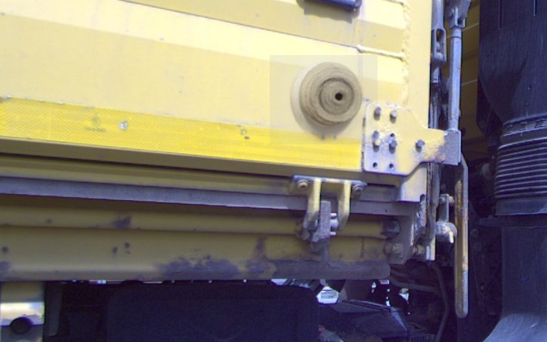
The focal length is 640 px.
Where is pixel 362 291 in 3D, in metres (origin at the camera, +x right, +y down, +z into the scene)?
(0.45, 0.58, 3.16)

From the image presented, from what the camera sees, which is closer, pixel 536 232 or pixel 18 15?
pixel 18 15

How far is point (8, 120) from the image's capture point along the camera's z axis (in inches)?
50.9

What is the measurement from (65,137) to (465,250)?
1.29 meters

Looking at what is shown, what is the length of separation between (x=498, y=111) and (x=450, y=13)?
1.87 feet

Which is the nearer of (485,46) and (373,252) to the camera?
(485,46)

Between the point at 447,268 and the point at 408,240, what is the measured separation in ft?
1.40

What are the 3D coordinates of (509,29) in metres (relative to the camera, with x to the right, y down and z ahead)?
(0.72, -0.42, 1.90)

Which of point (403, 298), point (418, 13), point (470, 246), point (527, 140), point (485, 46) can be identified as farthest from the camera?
point (403, 298)

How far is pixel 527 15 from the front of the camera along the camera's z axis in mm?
1675

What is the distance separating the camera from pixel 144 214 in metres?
1.08

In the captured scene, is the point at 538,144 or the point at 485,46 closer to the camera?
the point at 538,144

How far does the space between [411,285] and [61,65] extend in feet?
5.53

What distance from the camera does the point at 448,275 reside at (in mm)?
2146

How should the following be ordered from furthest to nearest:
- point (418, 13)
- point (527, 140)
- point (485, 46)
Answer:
point (485, 46), point (527, 140), point (418, 13)

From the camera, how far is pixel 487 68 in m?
1.78

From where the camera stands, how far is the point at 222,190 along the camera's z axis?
1.17 metres

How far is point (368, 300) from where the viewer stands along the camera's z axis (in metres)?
3.24

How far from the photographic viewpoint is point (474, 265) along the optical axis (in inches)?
79.0

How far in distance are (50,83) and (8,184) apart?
200 mm

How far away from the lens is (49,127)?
52.3 inches

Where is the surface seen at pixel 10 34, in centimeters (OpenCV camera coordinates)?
(-47, -24, 131)

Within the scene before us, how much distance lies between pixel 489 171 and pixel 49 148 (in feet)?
3.51
